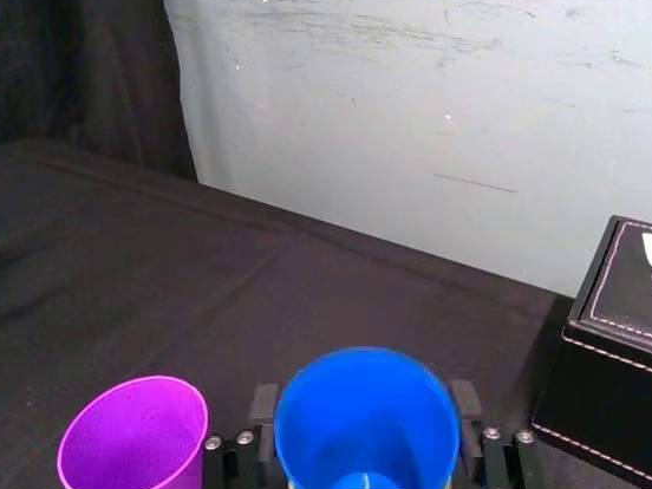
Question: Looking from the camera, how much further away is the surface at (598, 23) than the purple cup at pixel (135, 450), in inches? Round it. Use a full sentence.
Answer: Relative to the camera, the surface at (598, 23) is deeper than the purple cup at pixel (135, 450) by 10 in.

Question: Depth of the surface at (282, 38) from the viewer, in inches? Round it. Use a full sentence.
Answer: As far as I can tell, the surface at (282, 38) is 29 in from the camera.

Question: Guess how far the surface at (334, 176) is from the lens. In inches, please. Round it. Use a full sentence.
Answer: The estimated depth of the surface at (334, 176) from the camera is 32 in.

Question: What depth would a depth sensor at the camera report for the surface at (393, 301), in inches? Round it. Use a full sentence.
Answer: The range from the camera to the surface at (393, 301) is 15 in.

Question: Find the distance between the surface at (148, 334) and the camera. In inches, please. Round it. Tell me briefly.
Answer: The surface at (148, 334) sits 15 in from the camera.

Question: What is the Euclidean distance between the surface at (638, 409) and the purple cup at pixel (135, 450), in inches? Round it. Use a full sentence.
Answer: The segment joining the surface at (638, 409) and the purple cup at pixel (135, 450) has a length of 10 in.

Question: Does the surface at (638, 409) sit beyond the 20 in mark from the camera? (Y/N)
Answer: N

